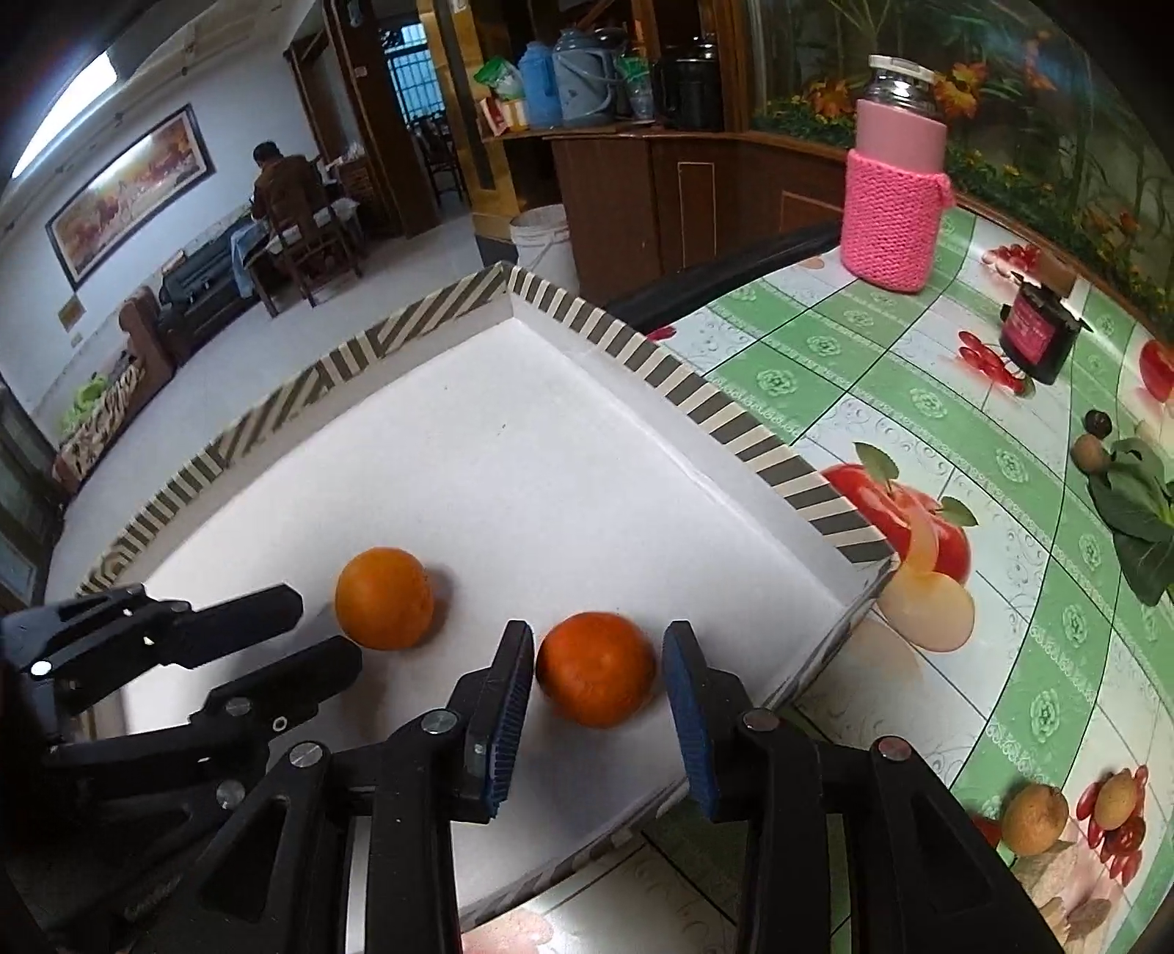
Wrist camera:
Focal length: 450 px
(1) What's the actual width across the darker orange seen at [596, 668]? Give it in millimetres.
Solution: 31
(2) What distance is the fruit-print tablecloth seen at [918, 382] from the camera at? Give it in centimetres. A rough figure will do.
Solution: 19
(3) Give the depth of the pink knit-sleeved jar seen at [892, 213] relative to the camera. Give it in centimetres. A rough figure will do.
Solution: 20
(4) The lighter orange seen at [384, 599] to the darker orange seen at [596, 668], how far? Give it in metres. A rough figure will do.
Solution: 0.07
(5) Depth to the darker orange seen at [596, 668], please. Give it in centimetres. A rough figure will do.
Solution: 11
